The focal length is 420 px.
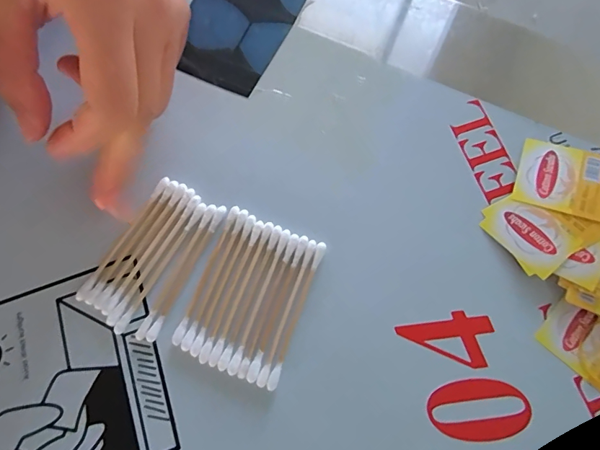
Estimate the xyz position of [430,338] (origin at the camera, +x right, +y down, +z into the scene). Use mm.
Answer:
(61, 53, 197)

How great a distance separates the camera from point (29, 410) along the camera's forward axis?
18.7 cm

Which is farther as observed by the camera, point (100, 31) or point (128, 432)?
point (128, 432)

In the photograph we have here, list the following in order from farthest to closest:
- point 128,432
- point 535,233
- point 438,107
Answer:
point 438,107 → point 535,233 → point 128,432

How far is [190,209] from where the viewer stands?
211 millimetres

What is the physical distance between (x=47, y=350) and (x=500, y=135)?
0.25m

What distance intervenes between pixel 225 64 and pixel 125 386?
0.17 meters

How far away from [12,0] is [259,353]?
6.84 inches

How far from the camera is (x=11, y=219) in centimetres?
24.7

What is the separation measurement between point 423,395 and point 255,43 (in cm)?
20.8

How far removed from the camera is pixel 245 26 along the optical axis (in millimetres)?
248

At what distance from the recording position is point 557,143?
224mm

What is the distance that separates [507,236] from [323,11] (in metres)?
0.17

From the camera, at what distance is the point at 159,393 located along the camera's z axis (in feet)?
0.62

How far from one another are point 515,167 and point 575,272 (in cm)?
5.9

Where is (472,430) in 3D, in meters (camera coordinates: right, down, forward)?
(0.076, 0.091, 0.186)

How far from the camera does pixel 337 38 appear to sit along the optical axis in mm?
246

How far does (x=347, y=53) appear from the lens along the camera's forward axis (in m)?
0.24

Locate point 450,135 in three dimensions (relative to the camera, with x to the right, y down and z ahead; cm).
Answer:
(8.1, -4.8, 22.7)

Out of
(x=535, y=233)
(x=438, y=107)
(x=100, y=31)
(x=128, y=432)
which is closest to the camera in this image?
(x=100, y=31)

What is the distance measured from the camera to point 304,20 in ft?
0.81

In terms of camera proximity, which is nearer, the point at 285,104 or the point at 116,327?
the point at 116,327
